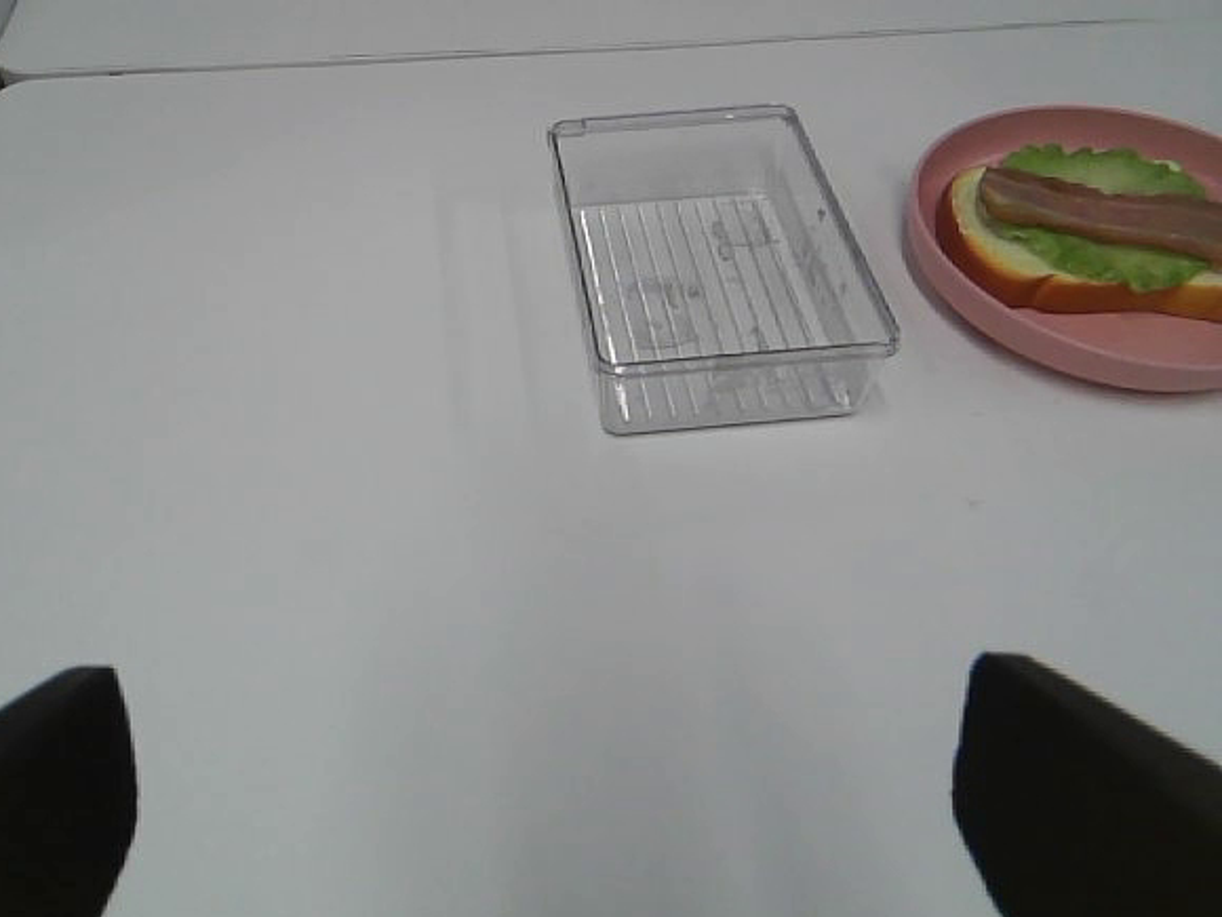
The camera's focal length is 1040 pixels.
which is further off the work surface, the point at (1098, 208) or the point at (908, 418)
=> The point at (1098, 208)
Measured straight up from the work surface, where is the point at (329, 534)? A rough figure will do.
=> 0 inches
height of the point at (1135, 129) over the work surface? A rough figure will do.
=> 1 inch
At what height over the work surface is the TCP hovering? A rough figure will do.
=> 10 inches
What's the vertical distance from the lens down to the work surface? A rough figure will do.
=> 14 inches
